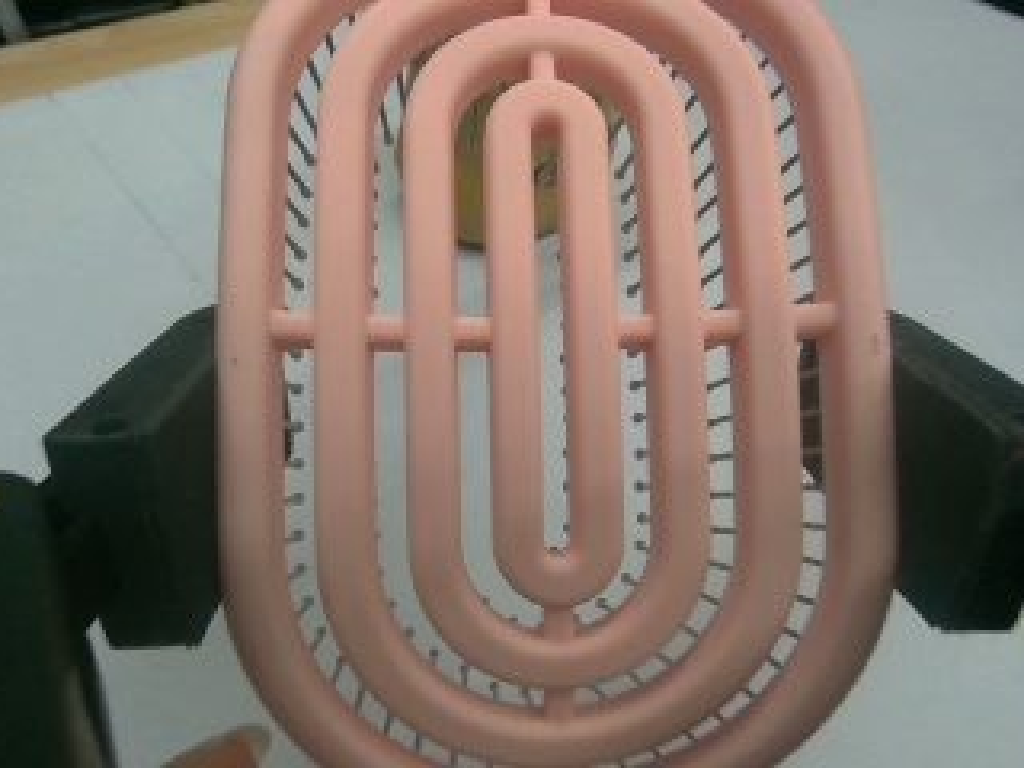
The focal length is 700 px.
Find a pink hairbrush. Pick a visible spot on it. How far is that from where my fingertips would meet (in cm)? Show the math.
Where the fingertips would meet: pixel (537, 355), depth ≈ 10.8 cm
Pink hairbrush: pixel (555, 577), depth ≈ 7.2 cm
Forward = object depth - fingertip depth = 7.2 - 10.8 = -3.6 cm
Right of the fingertips ≈ 0.0 cm
Down from the fingertips ≈ 2.5 cm
Straight-line distance = sqrt(forward^2 + right^2 + down^2) = sqrt((-3.6)^2 + 0.0^2 + 2.5^2) = 4.4 cm
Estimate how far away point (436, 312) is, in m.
0.072
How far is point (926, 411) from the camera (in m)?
0.072
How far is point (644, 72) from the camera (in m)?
0.078
